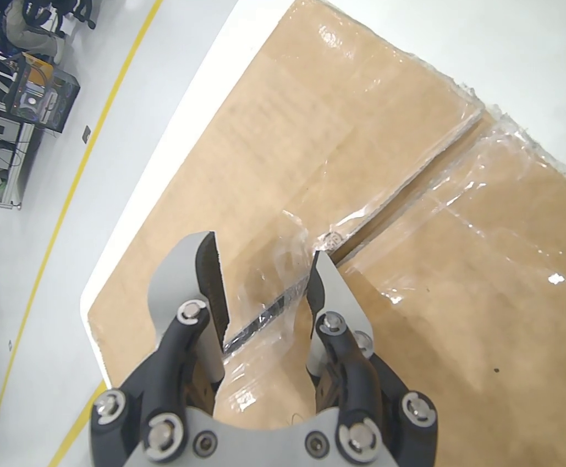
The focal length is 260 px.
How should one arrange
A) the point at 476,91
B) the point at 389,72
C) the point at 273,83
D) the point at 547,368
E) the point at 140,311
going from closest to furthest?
1. the point at 547,368
2. the point at 389,72
3. the point at 273,83
4. the point at 140,311
5. the point at 476,91

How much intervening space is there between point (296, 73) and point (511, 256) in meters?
0.126

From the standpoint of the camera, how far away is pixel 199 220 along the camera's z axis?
0.547ft

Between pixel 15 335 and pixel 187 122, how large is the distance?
11.905 ft

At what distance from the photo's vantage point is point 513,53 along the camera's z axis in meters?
0.239

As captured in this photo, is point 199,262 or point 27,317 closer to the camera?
point 199,262

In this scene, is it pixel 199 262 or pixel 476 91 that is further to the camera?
pixel 476 91

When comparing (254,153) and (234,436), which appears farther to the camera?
(254,153)

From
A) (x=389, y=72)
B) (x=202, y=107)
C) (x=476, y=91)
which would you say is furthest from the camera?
(x=202, y=107)

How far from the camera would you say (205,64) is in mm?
432

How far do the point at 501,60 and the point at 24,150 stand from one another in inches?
143.08

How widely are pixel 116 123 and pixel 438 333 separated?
2196 mm

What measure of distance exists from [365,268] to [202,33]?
5.812ft

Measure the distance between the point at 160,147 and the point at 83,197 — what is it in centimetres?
191.5

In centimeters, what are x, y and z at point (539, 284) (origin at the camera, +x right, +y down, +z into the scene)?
(8.7, 1.7, 8.8)

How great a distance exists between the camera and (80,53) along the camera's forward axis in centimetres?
224.1

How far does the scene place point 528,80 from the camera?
0.760 ft

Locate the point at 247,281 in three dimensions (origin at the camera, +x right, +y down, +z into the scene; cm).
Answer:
(-2.0, 2.7, 14.4)

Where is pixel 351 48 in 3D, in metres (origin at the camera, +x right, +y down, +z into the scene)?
(0.032, -0.086, 0.130)

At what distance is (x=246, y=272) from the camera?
145 millimetres

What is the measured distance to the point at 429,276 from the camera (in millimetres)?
104

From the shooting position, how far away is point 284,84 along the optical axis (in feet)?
0.480

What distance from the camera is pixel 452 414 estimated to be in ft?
0.304
